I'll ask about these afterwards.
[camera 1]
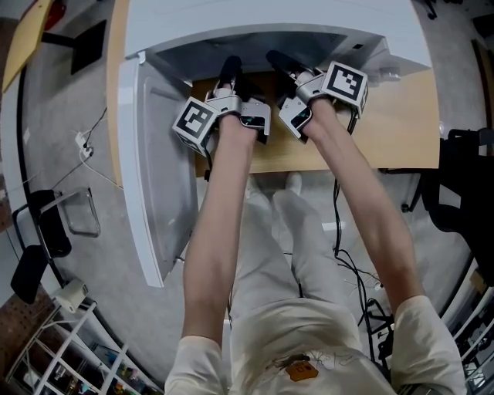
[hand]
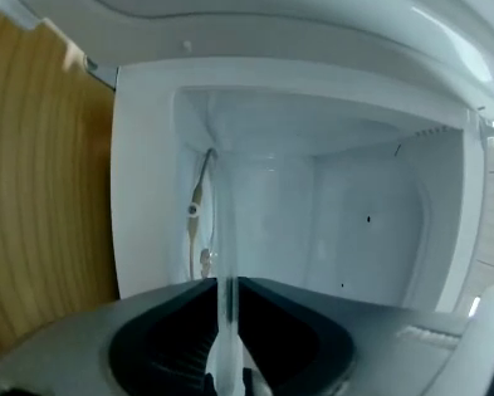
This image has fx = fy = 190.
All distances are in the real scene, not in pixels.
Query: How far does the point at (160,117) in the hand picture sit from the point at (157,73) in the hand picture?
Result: 19 millimetres
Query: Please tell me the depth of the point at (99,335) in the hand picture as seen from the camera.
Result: 42 millimetres
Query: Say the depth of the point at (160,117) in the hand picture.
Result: 72 millimetres
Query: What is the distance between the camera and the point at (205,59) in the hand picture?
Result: 65 millimetres
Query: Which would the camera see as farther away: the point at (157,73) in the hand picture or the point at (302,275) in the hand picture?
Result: the point at (302,275) in the hand picture
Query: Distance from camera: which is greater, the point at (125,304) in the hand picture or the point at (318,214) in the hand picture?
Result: the point at (318,214) in the hand picture
